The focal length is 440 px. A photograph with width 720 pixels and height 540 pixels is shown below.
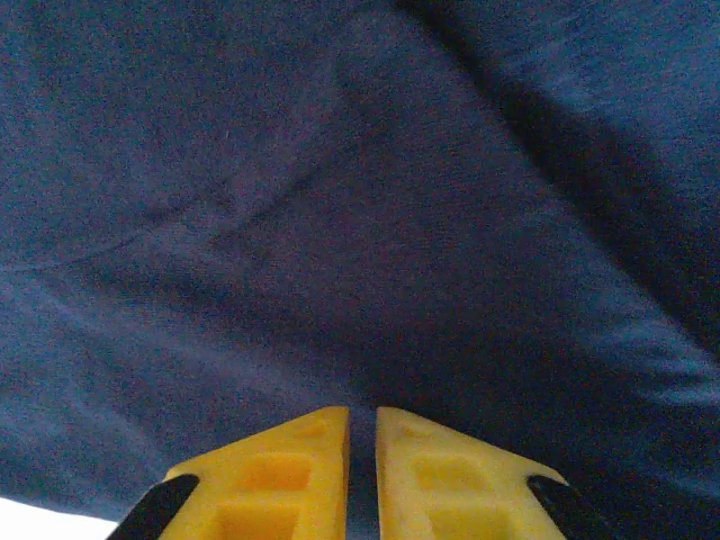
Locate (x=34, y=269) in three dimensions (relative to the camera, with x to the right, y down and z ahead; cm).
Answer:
(-10.6, 0.0, 14.3)

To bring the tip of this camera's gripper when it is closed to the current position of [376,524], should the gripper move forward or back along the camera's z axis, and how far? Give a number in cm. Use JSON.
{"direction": "forward", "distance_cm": 2.2}

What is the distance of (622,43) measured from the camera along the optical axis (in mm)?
65

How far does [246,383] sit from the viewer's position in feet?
0.41

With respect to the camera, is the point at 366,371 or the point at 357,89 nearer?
the point at 357,89

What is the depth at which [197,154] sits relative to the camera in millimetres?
105

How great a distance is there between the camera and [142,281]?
0.419 ft

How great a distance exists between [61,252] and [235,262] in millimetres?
66

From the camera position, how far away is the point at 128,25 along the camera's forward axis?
0.322 feet

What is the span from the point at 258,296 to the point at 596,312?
7.7cm

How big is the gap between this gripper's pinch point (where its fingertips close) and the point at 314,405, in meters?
0.03

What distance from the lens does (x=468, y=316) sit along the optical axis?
91 millimetres

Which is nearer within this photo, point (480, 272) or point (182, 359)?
point (480, 272)

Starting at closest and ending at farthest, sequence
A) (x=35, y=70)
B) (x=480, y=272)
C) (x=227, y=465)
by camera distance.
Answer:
(x=227, y=465) → (x=480, y=272) → (x=35, y=70)

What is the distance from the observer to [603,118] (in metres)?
0.07

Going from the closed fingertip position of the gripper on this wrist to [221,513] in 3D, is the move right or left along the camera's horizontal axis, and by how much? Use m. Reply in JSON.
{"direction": "left", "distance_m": 0.019}

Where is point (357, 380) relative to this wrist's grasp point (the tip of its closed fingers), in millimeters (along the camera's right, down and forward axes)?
(-2, -7, 14)

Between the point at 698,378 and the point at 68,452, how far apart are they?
20.1 centimetres

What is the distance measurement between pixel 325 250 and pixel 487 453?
0.05 meters

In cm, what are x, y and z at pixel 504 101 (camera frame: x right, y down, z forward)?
(2.5, -2.9, 7.5)

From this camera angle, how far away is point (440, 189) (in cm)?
8.5

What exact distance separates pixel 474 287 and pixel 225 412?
3.44 inches

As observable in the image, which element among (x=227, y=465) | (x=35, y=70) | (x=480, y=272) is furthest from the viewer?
(x=35, y=70)

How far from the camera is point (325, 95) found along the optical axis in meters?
0.09

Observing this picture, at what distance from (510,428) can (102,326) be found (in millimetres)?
126

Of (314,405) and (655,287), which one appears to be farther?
(314,405)

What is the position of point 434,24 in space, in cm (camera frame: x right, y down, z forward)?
(1.3, -4.1, 7.4)
